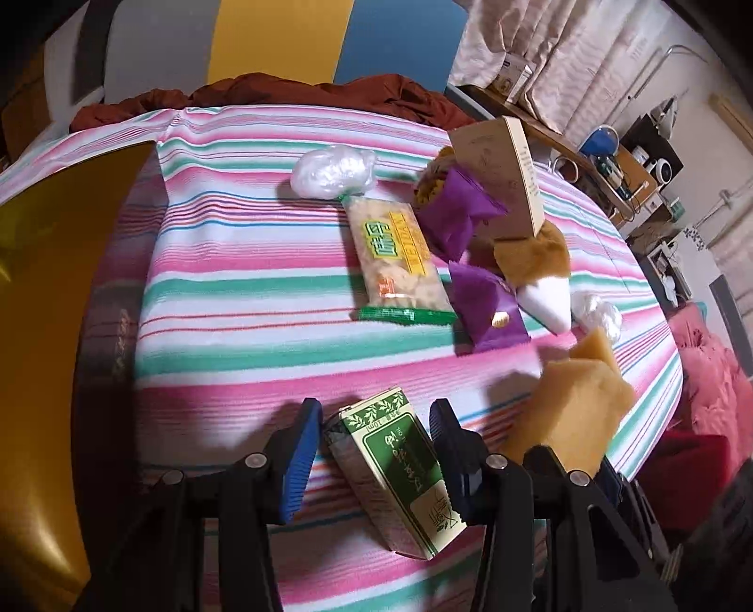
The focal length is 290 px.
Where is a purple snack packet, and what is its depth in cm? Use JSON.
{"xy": [484, 304], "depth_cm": 17.0}
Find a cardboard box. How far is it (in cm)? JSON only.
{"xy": [492, 149], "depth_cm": 16.9}
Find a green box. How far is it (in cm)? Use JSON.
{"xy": [382, 449], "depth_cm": 10.1}
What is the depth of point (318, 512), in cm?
10.9
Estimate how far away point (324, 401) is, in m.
0.137
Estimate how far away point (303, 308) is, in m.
0.158
